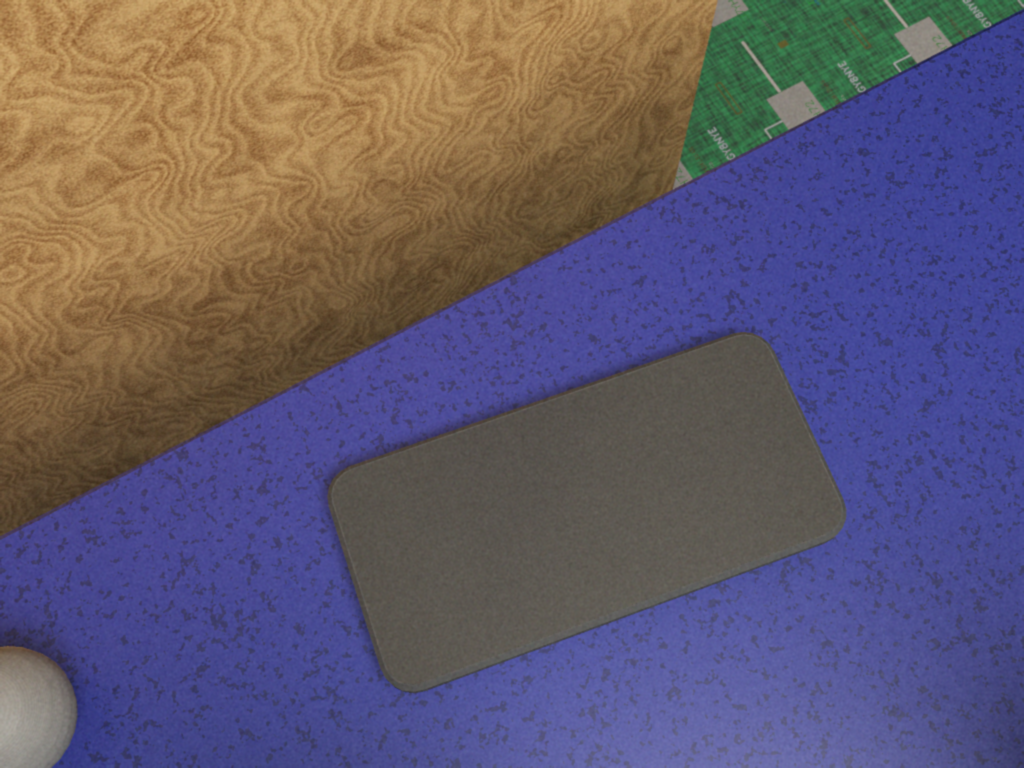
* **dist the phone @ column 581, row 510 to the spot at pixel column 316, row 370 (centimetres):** 52.6
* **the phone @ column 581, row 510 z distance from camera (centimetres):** 38.1
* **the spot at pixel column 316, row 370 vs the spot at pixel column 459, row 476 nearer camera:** spot at pixel column 459, row 476
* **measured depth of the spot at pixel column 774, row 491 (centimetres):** 38.3
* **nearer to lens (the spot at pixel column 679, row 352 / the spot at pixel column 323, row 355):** spot at pixel column 679, row 352
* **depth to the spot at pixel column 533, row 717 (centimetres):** 36.8
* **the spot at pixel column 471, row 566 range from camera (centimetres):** 37.5
